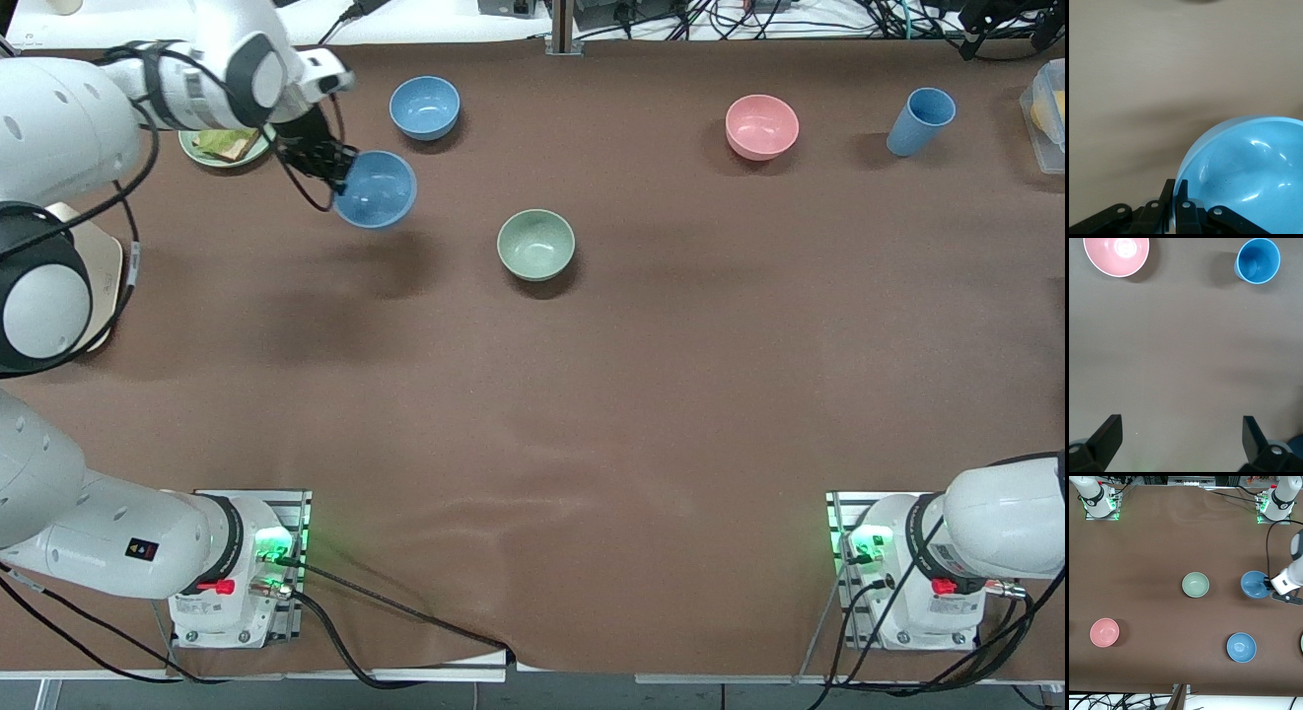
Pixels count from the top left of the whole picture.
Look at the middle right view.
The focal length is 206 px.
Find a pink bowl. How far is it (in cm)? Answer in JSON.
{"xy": [1116, 245], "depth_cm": 46.9}
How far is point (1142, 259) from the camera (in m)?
0.452
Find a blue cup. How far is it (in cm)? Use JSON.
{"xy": [1258, 260], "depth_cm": 47.8}
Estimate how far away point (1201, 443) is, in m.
0.624
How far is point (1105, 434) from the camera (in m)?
0.123
